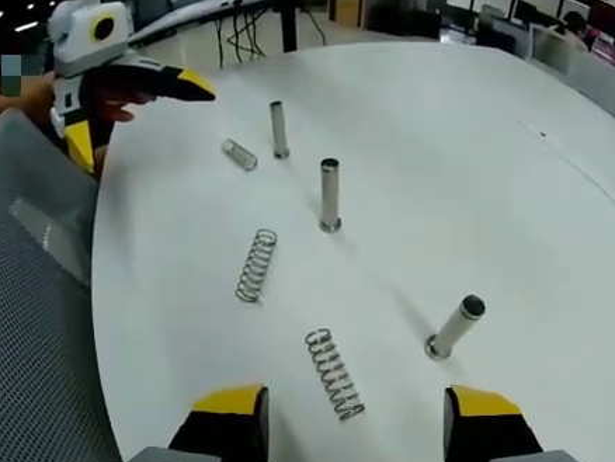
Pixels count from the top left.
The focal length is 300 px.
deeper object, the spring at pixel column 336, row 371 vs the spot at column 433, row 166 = spot at column 433, row 166
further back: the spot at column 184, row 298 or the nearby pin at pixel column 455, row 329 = spot at column 184, row 298
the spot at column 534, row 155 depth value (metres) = 0.291
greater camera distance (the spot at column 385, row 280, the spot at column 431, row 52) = spot at column 431, row 52
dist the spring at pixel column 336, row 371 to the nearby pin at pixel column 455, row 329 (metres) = 0.069
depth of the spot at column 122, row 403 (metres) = 0.141
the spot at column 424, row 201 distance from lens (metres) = 0.236
